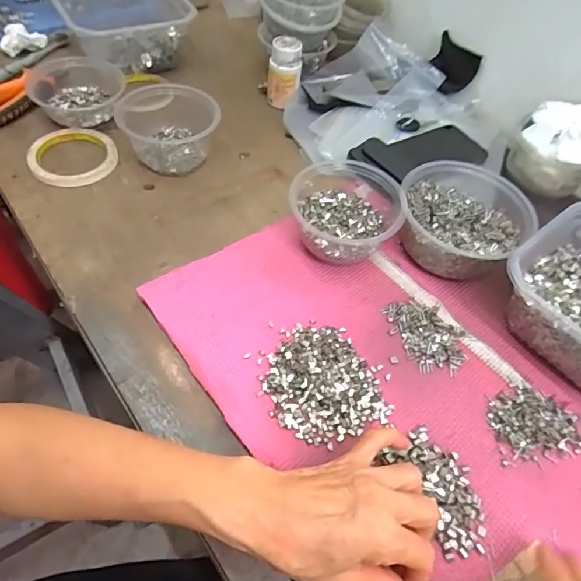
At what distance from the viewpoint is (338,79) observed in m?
0.665

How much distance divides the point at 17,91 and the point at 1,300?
404mm

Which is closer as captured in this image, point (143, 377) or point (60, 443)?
point (60, 443)

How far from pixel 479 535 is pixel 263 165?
0.451m

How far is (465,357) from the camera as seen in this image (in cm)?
41.9

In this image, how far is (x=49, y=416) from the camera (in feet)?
1.028

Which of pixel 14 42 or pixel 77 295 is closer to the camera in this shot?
pixel 77 295

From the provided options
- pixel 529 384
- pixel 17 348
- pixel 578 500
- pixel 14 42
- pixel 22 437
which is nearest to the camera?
pixel 22 437

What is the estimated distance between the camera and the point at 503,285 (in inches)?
18.36

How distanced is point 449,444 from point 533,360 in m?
0.129

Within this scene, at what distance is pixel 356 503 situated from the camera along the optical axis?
10.80 inches

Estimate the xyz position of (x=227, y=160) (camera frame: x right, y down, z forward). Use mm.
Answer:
(-79, -163, 561)

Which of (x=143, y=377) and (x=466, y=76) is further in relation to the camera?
(x=466, y=76)

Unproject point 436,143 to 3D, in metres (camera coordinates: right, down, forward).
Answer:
(0.202, -0.204, 0.621)

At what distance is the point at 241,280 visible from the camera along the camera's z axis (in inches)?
17.41

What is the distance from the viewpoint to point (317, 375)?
1.259ft

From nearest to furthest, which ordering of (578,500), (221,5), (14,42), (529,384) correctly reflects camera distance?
(578,500)
(529,384)
(14,42)
(221,5)

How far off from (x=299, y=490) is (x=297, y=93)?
53.0 cm

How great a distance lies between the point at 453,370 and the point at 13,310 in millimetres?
791

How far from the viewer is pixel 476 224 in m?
0.485

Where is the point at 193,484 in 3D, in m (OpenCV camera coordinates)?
(-0.061, 0.121, 0.280)

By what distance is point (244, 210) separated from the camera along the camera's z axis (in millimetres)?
518

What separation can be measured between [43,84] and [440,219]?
522 mm
